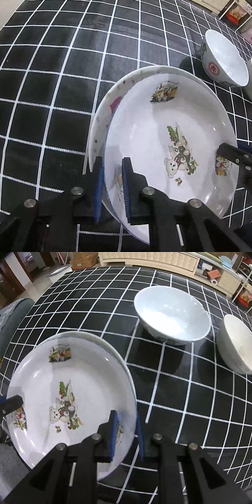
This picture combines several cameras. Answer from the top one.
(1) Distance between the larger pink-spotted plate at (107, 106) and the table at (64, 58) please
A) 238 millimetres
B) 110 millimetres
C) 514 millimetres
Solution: B) 110 millimetres
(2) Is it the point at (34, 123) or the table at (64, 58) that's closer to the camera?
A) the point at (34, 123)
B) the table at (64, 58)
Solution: A) the point at (34, 123)
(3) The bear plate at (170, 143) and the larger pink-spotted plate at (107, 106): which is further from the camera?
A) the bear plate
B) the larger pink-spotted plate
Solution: A) the bear plate
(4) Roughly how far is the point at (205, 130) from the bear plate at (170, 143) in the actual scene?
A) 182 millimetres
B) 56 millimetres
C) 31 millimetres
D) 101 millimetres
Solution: B) 56 millimetres
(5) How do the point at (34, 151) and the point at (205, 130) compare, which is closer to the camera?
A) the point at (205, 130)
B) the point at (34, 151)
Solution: B) the point at (34, 151)
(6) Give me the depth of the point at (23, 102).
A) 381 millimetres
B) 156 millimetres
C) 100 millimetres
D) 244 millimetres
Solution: B) 156 millimetres
